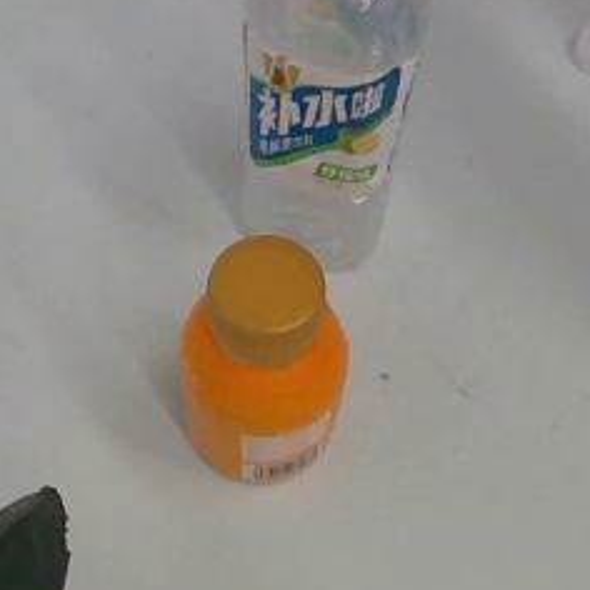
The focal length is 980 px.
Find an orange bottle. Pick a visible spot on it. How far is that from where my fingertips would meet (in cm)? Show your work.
Where the fingertips would meet: at (348, 509), depth ≈ 14.9 cm
Orange bottle: at (261, 346), depth ≈ 32.9 cm
Ahead = object depth - fingertip depth = 32.9 - 14.9 = 18.0 cm
Right of the fingertips ≈ -3.2 cm
Down from the fingertips ≈ -3.3 cm
Straight-line distance = √(ahead² + right² + down²) = √(18.0² + (-3.2)² + (-3.3)²) = 18.6 cm
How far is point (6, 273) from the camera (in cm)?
45.0
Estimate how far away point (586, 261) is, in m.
0.49
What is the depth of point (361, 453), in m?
0.43
